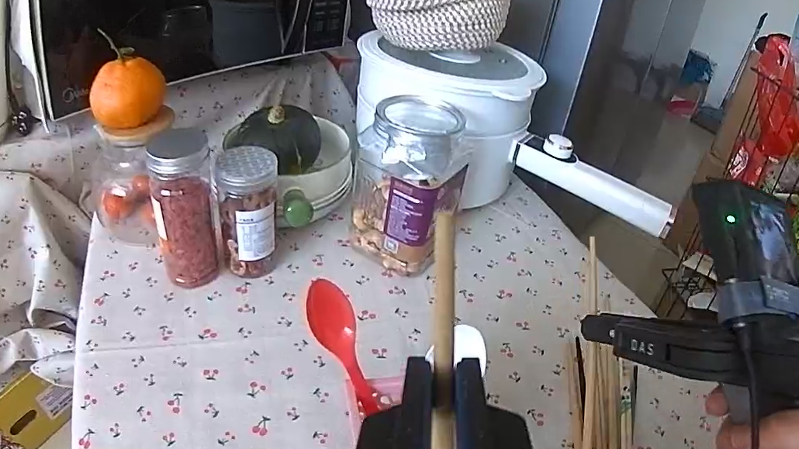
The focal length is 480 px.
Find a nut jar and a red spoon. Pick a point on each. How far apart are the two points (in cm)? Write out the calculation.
Nut jar: pixel (413, 151), depth ≈ 42.3 cm
Red spoon: pixel (330, 316), depth ≈ 25.9 cm
Gap in the image plane ≈ 13.1 cm
Depth gap = 42.3 − 25.9 = 16.4 cm
Straight-line distance = √(gap in the image plane² + depth gap²) = √(13.1² + 16.4²) = 21.0 cm
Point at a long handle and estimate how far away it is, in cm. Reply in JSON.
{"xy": [443, 305], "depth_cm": 13.9}
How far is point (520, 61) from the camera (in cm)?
58.4
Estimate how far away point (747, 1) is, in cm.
203.5
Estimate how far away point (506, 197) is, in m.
0.651
